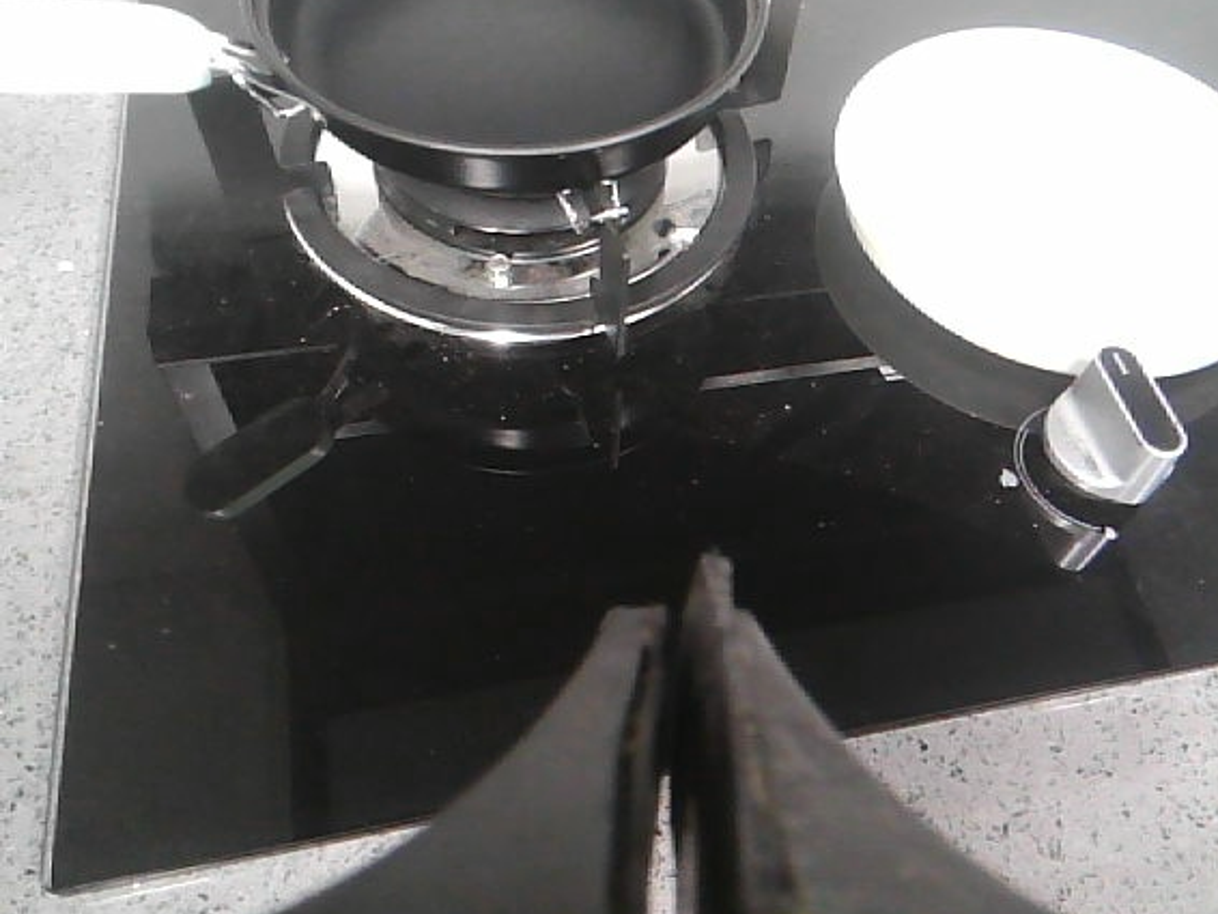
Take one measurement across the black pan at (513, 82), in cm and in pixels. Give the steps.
Actual size ≈ 13.2 cm
Edges: (280, 82), (737, 82)
Size in pixels = 737 - 280 = 457 px
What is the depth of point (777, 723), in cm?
8.8
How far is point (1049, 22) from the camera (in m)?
0.516
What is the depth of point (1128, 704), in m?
0.311
